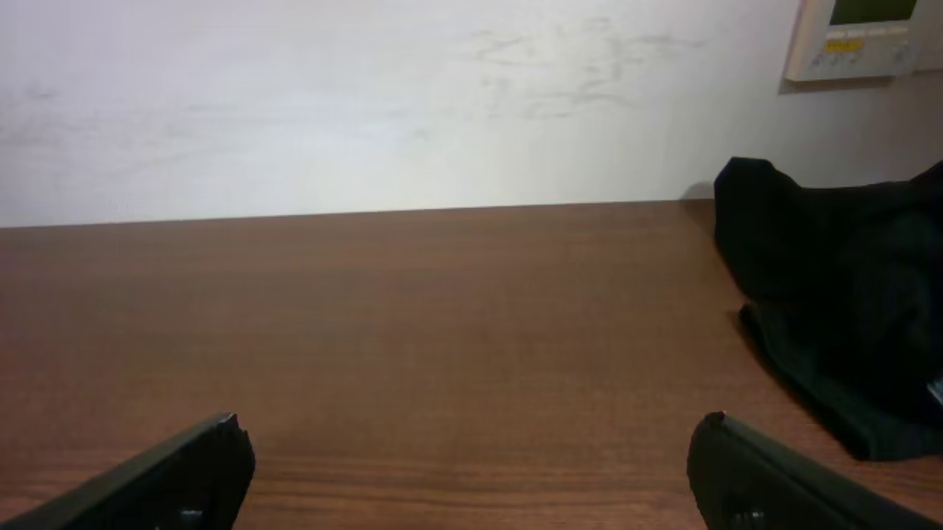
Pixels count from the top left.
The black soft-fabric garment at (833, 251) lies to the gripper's right.
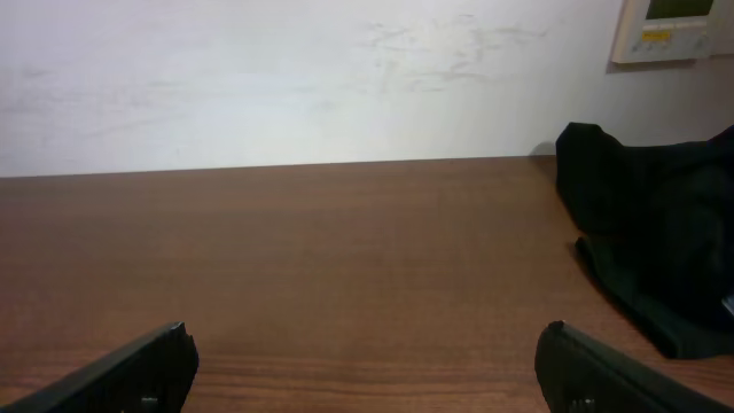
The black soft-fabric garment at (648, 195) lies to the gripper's right.
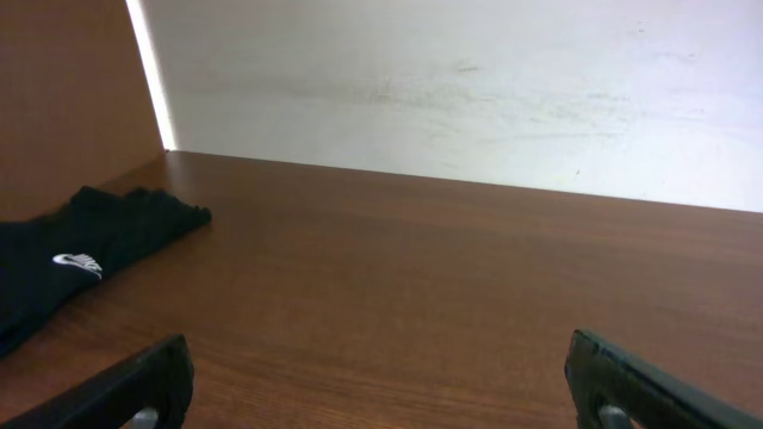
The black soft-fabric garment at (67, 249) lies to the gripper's left.
